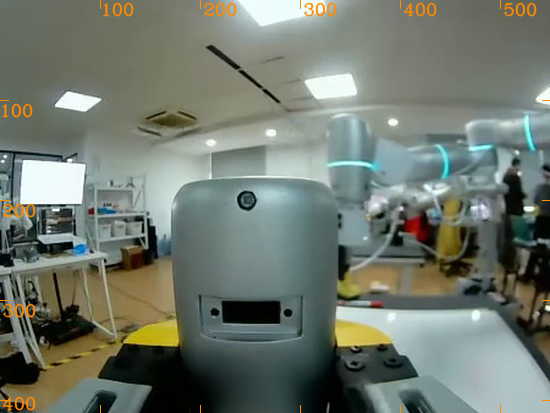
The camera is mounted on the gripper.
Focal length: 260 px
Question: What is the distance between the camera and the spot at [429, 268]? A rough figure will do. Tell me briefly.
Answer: Roughly 12 feet from the viewpoint.

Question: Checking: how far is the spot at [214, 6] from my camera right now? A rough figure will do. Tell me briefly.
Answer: It's about 5 feet away.

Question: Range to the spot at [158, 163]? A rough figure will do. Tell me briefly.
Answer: Somewhere near 17 feet.

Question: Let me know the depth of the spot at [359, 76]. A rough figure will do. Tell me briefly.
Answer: 9 feet.

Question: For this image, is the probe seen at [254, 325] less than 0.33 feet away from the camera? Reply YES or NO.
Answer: YES.

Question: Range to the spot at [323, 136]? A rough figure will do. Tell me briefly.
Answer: Somewhere near 16 feet.

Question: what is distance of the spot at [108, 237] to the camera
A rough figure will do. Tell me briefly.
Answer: About 12 feet from the camera.

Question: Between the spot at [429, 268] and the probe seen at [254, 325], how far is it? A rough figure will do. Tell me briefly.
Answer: Estimated: 15 feet.

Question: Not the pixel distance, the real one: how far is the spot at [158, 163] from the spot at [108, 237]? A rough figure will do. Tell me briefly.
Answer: Somewhere around 7 feet.

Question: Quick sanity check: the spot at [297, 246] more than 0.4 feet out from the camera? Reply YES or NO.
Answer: NO.

